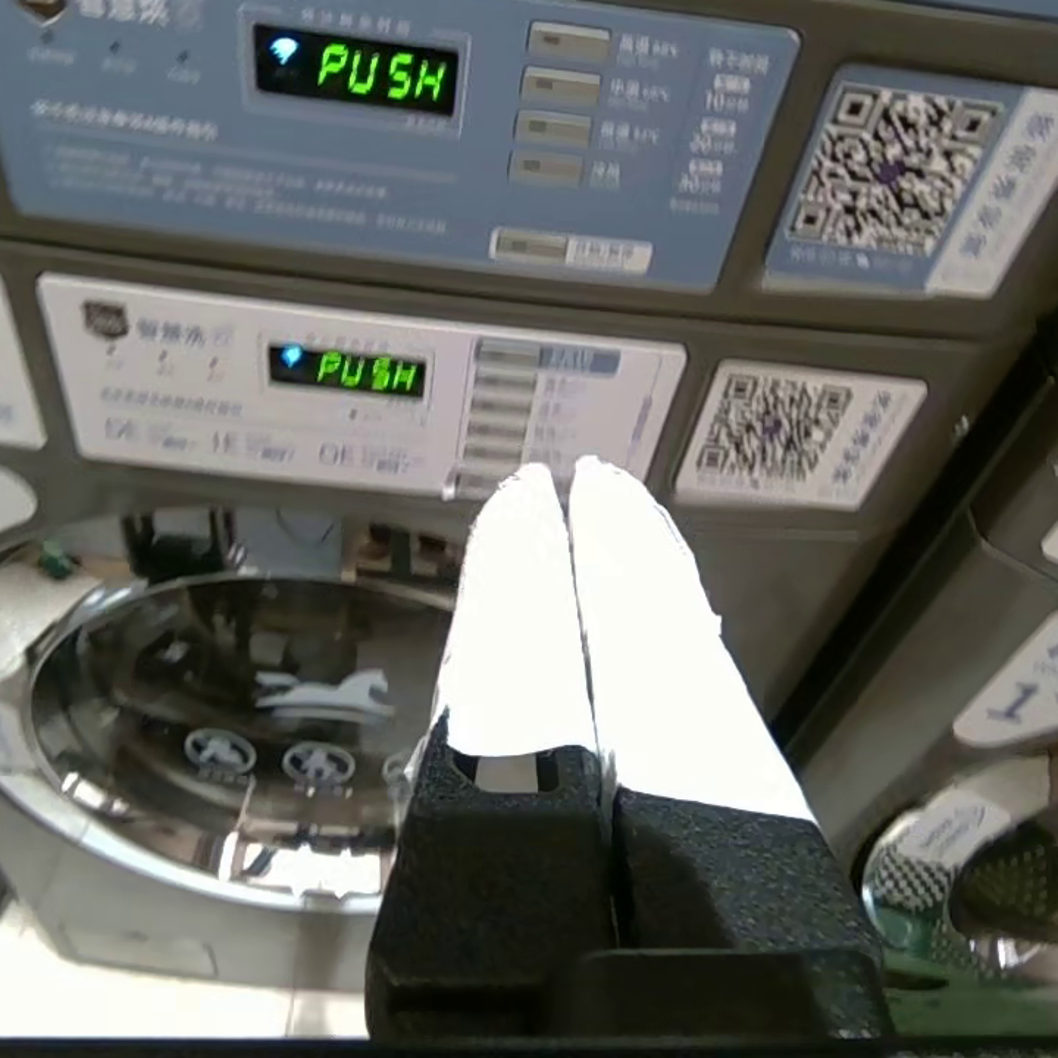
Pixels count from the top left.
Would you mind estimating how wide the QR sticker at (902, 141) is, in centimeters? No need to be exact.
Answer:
6 cm.
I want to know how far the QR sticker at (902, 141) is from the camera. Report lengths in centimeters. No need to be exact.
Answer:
35 cm.
